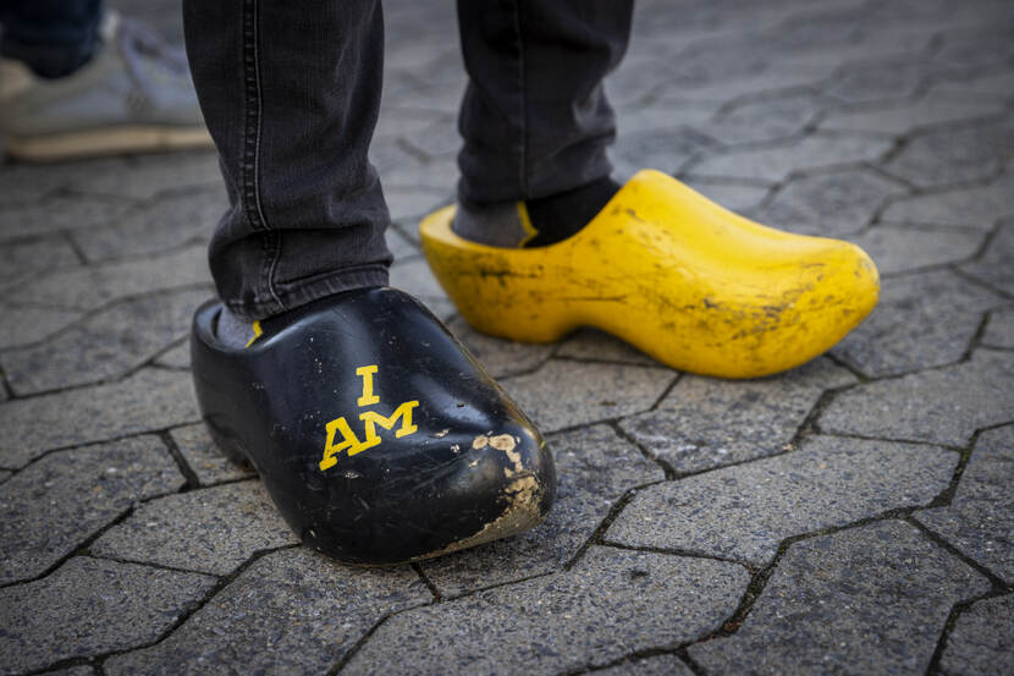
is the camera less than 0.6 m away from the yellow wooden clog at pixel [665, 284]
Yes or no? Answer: No.
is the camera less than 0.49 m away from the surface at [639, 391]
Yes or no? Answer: No.
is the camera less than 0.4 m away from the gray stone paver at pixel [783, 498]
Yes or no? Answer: No.
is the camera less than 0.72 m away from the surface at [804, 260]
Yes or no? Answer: No.
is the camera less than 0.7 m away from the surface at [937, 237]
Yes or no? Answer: No.
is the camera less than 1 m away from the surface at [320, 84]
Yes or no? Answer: Yes.
